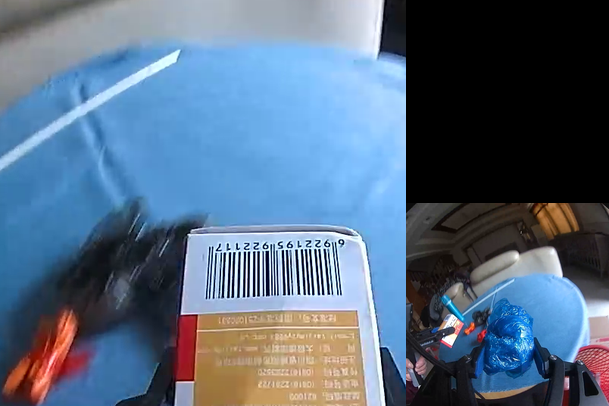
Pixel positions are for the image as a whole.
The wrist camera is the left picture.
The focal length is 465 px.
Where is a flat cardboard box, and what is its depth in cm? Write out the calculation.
Position in the image: (282, 395)
Edge pixels: (173, 401), (384, 389)
Span in the image = √((384 - 173)² + (401 - 389)²) = 211 px
Actual span ≈ 4.6 cm
Distance = focal length · actual span / span in the image = 465 · 4.6 / 211 = 10.1 cm
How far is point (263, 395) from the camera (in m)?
0.095
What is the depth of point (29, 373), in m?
0.284
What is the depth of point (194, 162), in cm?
47.8
